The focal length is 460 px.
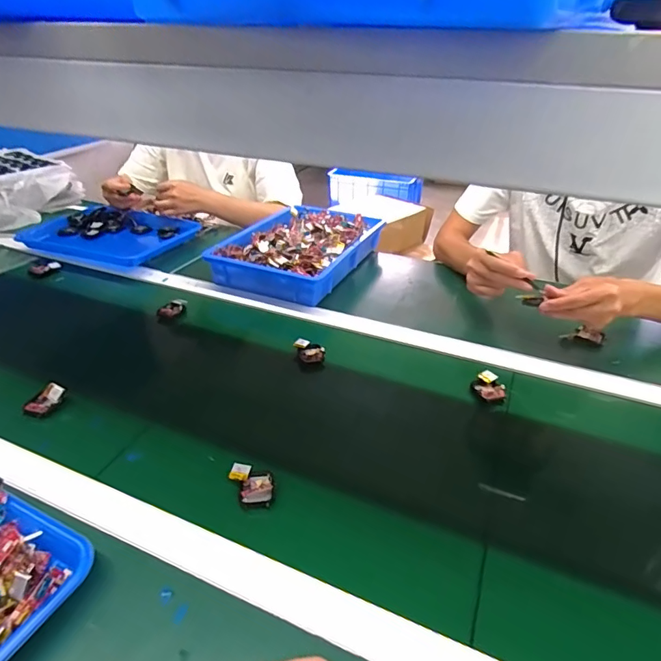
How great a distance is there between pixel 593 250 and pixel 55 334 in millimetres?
959

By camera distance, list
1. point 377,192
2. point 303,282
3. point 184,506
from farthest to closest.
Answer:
point 377,192 → point 303,282 → point 184,506

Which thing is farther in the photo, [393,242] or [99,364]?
[393,242]

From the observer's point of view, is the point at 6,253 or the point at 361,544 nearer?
the point at 361,544

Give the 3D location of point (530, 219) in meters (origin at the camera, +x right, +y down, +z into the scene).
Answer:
(0.397, -0.220, 0.922)

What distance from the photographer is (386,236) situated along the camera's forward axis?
227.9 cm

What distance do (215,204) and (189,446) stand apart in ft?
2.25

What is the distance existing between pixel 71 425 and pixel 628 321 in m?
0.92

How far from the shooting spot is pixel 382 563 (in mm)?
567

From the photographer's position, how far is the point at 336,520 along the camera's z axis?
1.860 feet

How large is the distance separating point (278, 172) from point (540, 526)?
0.97 metres

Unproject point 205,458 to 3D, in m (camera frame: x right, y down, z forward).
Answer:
(-0.142, 0.145, 0.526)

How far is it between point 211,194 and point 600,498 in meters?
1.03

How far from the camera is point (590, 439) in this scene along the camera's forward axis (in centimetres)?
93.2

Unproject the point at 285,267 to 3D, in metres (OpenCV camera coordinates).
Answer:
(-0.078, -0.109, 0.808)

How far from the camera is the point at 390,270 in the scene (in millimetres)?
1066

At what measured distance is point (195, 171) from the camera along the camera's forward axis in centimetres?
118.8

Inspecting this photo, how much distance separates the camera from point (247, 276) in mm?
831

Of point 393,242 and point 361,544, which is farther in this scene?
point 393,242

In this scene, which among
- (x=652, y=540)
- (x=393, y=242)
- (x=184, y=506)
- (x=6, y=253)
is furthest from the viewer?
(x=393, y=242)

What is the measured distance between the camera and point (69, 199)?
4.021 feet

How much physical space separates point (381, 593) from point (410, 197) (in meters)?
2.38

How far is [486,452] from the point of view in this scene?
97.6 centimetres
